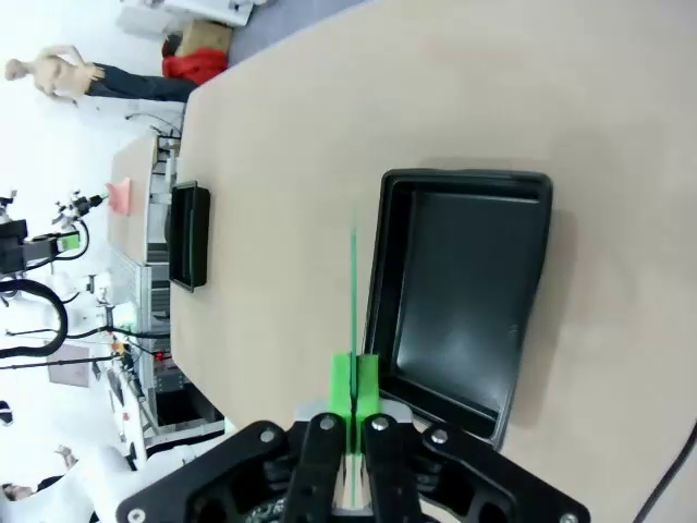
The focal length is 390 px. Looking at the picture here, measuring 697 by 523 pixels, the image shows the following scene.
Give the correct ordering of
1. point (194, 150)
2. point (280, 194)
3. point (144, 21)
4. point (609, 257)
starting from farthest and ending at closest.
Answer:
point (144, 21), point (194, 150), point (280, 194), point (609, 257)

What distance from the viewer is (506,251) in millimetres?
264

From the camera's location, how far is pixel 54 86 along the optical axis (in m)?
1.95

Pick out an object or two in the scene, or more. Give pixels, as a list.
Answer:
- BCB (354, 295)

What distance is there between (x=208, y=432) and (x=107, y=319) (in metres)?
0.85

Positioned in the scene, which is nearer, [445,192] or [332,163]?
[445,192]

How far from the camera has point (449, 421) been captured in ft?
0.89

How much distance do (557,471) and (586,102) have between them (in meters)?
0.26

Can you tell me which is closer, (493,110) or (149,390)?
(493,110)

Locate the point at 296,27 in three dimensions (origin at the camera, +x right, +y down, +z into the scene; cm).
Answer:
(-28.5, -136.4, 186.3)

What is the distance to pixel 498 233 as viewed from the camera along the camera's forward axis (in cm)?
26.9

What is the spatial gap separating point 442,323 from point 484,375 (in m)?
0.05

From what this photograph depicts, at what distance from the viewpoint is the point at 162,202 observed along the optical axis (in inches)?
60.69

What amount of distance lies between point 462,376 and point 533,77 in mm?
235

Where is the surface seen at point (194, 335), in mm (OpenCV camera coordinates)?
(-292, 119, 696)

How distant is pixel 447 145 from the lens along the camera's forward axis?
0.30 meters

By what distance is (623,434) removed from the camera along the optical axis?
0.639 ft

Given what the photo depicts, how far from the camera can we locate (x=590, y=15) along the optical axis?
0.20 m
